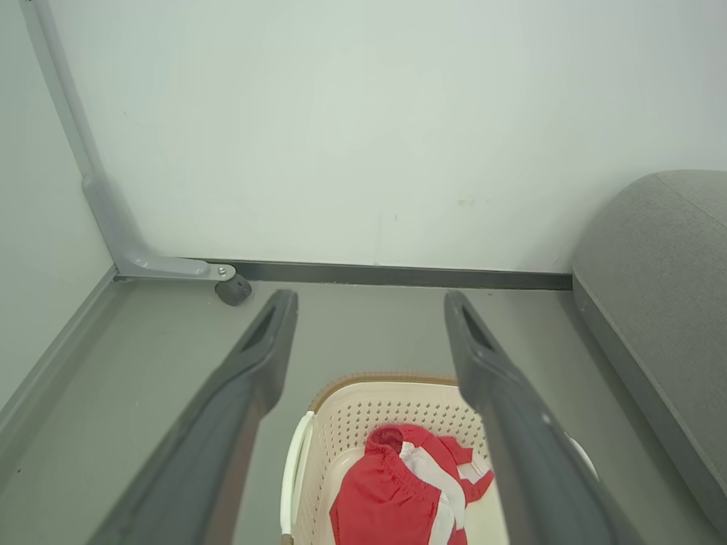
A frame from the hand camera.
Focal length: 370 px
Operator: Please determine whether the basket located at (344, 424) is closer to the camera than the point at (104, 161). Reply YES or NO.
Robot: YES
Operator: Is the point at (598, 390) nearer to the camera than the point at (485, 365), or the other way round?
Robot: point at (485, 365)
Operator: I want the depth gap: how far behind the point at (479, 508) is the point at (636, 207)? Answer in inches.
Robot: 4.6
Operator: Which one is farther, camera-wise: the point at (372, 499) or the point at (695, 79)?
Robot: point at (695, 79)
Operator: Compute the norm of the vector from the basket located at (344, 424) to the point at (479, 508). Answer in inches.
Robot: 8.1
